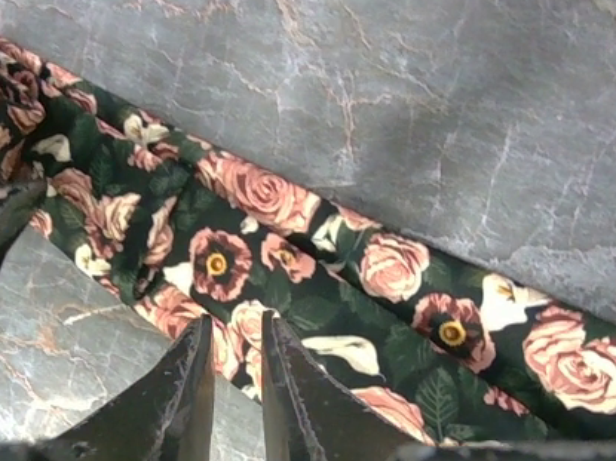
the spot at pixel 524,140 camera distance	7 inches
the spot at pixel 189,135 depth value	9 inches
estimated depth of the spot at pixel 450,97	7 inches
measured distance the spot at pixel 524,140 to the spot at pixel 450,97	1 inch
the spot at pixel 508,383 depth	7 inches
